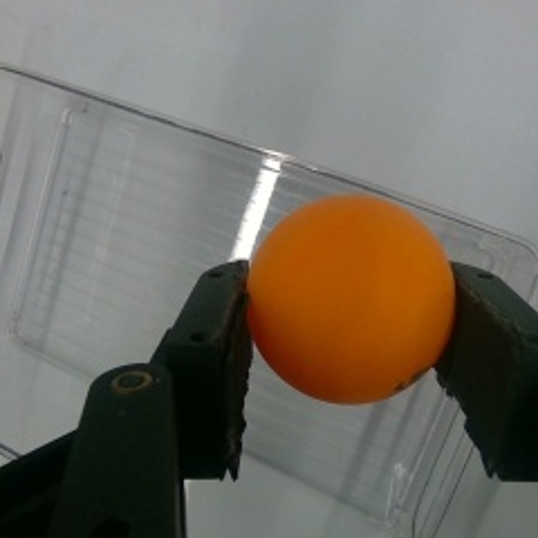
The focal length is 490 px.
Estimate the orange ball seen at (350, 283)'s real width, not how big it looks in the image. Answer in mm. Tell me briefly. The real width of the orange ball seen at (350, 283) is roughly 35 mm.
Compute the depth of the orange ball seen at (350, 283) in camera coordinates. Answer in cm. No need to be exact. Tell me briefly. The range from the camera to the orange ball seen at (350, 283) is 7 cm.
